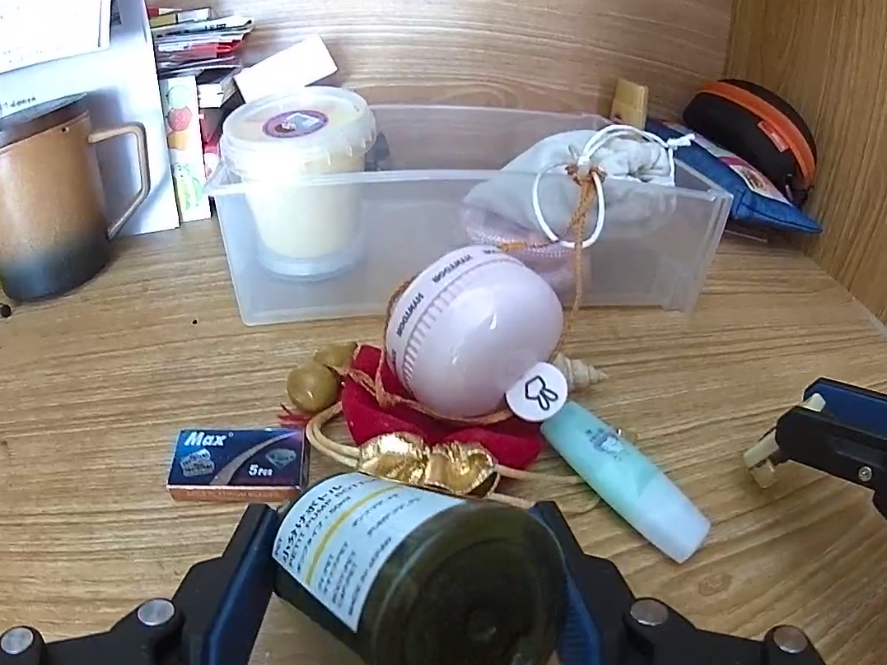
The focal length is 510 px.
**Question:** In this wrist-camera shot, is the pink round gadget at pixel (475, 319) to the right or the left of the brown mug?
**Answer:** right

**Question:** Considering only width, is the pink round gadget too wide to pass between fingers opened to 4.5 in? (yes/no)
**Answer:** No.

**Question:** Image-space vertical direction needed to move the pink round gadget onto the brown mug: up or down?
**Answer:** up

